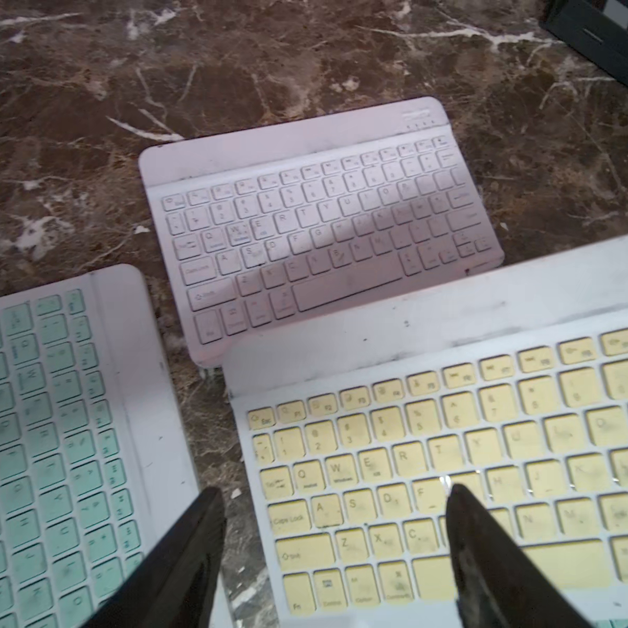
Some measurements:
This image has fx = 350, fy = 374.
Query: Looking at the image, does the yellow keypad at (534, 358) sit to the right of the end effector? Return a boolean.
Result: True
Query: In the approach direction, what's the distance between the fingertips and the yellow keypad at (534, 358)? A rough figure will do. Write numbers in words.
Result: Seven centimetres.
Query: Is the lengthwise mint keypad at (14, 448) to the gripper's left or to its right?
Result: Left.
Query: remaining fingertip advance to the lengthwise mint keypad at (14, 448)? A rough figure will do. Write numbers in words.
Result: Eight centimetres.
